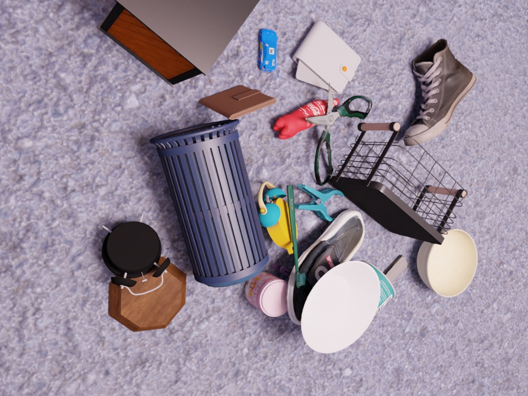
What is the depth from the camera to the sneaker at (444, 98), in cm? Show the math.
Edge pixels: (458, 60), (404, 143)
Real span parallel to the image plane ≈ 20.7 cm
Span in pixels = √((458 − 404)² + (143 − 60)²) = 99 px
Focal length ≈ 500 px
Depth = focal length × real span ÷ span in pixels = 500 × 20.7 ÷ 99 = 104.5 cm
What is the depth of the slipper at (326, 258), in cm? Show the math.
Edge pixels: (361, 214), (287, 309)
Real span parallel to the image plane ≈ 22.5 cm
Span in pixels = √((361 − 287)² + (309 − 214)²) = 120 px
Depth = focal length × real span ÷ span in pixels = 500 × 22.5 ÷ 120 = 93.8 cm
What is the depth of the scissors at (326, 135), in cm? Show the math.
Edge pixels: (368, 97), (316, 183)
Real span parallel to the image plane ≈ 19.3 cm
Span in pixels = √((368 − 316)² + (183 − 97)²) = 100 px
Depth = focal length × real span ÷ span in pixels = 500 × 19.3 ÷ 100 = 96.5 cm
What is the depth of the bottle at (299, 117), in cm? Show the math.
Edge pixels: (273, 129), (327, 101)
Real span parallel to the image plane ≈ 11.4 cm
Span in pixels = √((327 − 273)² + (129 − 101)²) = 61 px
Depth = focal length × real span ÷ span in pixels = 500 × 11.4 ÷ 61 = 93.4 cm
